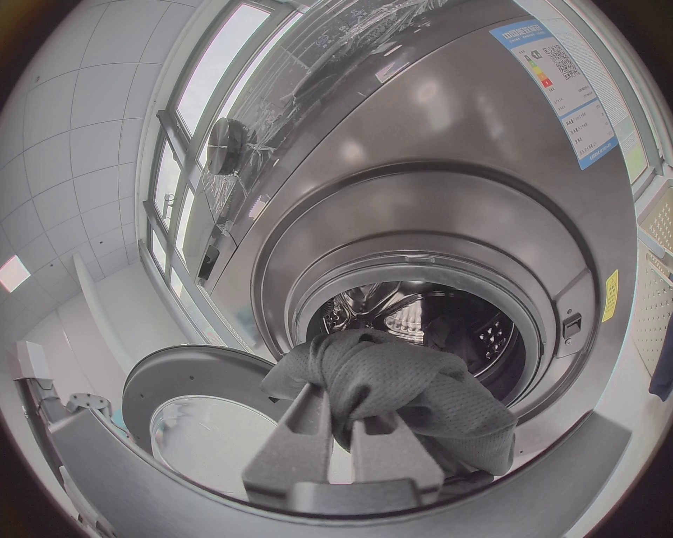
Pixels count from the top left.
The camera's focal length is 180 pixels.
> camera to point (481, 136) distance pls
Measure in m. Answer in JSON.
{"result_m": 0.077}
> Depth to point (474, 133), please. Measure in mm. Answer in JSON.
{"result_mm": 78}
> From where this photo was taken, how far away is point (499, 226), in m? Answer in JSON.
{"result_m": 0.100}
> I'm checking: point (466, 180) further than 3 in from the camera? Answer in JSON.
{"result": true}
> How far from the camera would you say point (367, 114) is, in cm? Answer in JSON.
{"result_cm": 9.8}
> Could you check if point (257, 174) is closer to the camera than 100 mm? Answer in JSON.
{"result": false}
